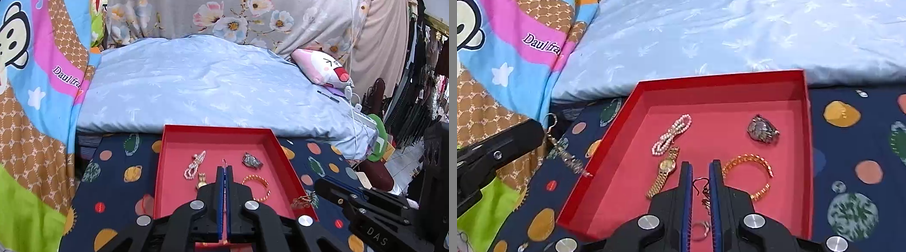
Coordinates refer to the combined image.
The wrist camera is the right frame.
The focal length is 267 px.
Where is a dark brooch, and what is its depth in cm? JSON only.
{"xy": [763, 130], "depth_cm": 30.7}
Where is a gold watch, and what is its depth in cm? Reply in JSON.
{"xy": [664, 177], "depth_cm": 30.2}
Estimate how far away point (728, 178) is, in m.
0.28
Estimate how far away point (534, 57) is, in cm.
53.9
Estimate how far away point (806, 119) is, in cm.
27.3
